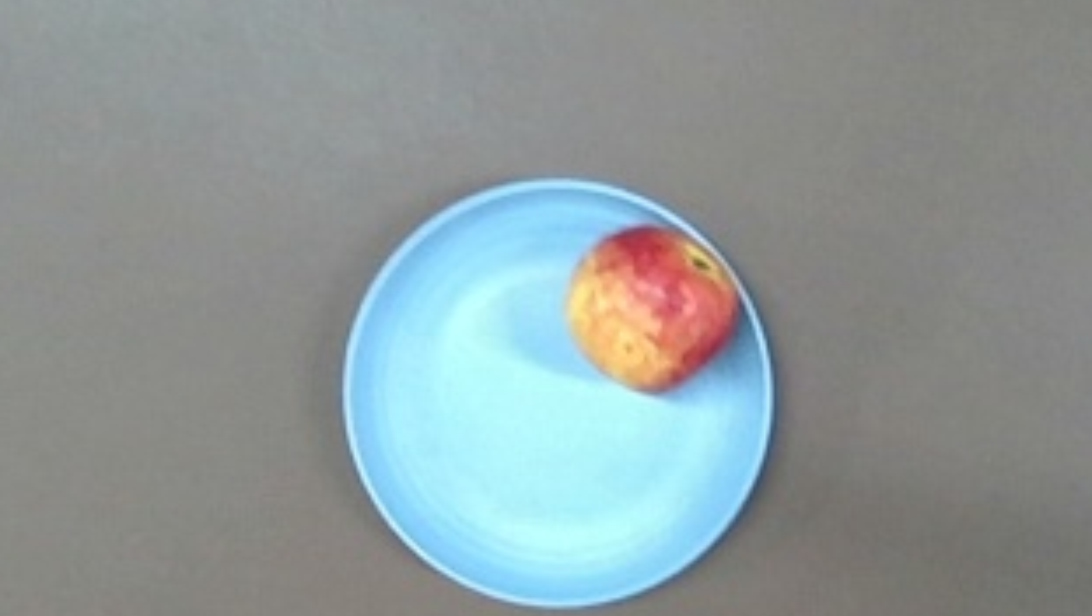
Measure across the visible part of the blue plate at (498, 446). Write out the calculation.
Real size: about 20.0 cm
Edge pixels: (410, 236), (694, 554)
Size in the image = sqrt((694 - 410)^2 + (554 - 236)^2) = 426 px
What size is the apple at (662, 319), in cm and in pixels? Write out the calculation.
Real size: about 6.9 cm
Edge pixels: (591, 248), (705, 362)
Size in the image = sqrt((705 - 591)^2 + (362 - 248)^2) = 161 px
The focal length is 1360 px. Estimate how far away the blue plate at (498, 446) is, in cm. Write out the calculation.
Depth = focal length * real size / size in the image = 1360 * 20.0 / 426 = 63.8 cm
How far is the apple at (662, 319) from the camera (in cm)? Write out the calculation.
Depth = focal length * real size / size in the image = 1360 * 6.9 / 161 = 58.3 cm
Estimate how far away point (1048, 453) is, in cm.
65.5
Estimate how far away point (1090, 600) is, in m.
0.665
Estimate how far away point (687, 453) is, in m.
0.649
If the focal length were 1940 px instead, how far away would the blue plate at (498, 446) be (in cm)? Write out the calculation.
Depth = focal length * real size / size in the image = 1940 * 20.0 / 426 = 91.1 cm
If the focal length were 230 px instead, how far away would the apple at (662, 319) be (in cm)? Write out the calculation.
Depth = focal length * real size / size in the image = 230 * 6.9 / 161 = 9.9 cm
